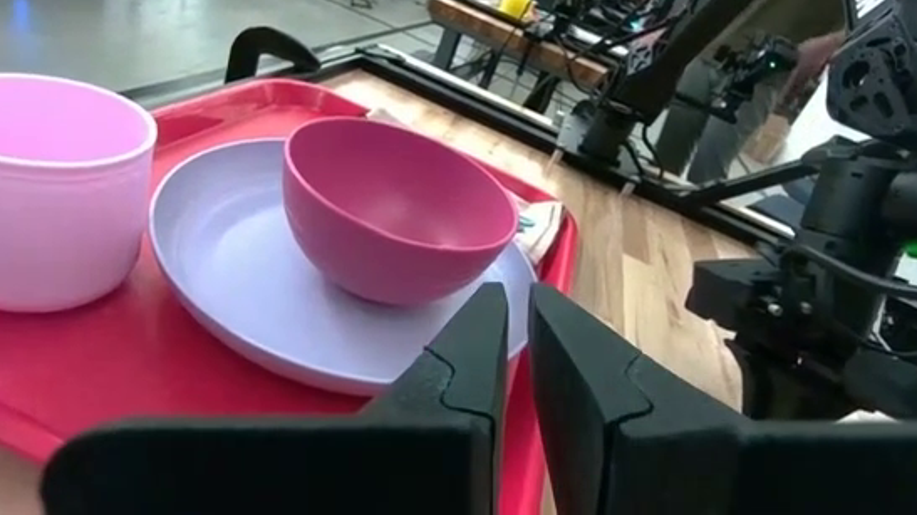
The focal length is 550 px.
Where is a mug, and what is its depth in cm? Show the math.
Position in the image: (42, 138)
Endpoints: (45, 78), (45, 311)
Size in pixels = 311 − 78 = 233 px
Actual size ≈ 11.6 cm
Depth = focal length × actual size / size in pixels = 550 × 11.6 / 233 = 27.4 cm
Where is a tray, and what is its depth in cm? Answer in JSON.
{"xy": [46, 374], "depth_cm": 24.1}
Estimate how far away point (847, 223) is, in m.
0.308
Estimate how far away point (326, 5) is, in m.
4.340
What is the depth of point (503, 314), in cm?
9.1
